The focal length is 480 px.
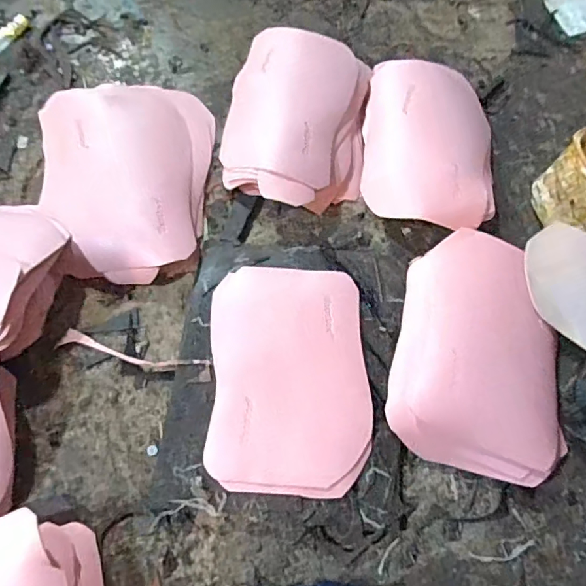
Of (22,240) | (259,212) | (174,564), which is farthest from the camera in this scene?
(259,212)

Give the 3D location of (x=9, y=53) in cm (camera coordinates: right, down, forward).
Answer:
(-41.3, -34.8, 69.3)

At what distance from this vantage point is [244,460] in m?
0.521

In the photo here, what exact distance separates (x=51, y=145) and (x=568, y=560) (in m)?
0.795

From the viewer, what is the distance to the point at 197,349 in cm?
56.7

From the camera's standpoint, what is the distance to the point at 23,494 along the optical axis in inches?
20.09

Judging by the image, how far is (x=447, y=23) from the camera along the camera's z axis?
0.800 m

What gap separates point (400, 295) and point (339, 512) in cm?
26.6

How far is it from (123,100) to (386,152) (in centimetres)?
37.1

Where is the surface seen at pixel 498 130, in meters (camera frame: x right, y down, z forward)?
(0.316, -0.250, 0.731)

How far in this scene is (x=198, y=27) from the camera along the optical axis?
0.756 m

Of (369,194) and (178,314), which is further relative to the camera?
(369,194)

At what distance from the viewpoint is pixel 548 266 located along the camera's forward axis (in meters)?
0.573

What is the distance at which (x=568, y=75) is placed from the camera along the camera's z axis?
0.779m

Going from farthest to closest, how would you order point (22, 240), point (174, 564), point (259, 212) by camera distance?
point (259, 212)
point (22, 240)
point (174, 564)

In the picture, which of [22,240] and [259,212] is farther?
[259,212]

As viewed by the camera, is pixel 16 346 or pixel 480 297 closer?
pixel 16 346

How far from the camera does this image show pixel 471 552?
0.515 metres

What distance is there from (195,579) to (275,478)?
128 millimetres

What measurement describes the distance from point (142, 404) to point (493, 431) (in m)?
0.402

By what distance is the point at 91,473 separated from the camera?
529 mm

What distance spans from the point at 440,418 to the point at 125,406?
0.363 meters

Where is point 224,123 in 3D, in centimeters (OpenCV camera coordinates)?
(-9.8, -24.3, 68.5)
